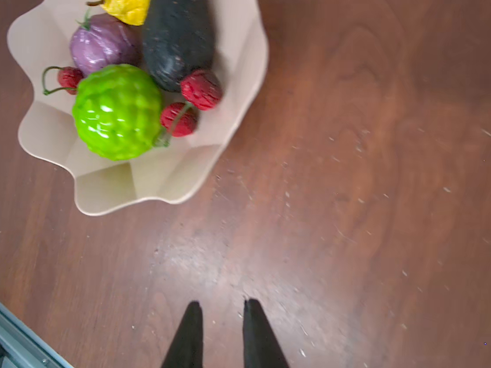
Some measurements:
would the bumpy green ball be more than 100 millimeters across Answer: No.
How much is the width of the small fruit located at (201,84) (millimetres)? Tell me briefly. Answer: Probably around 28 millimeters.
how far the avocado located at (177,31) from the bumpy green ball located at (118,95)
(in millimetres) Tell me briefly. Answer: My estimate is 63 millimeters.
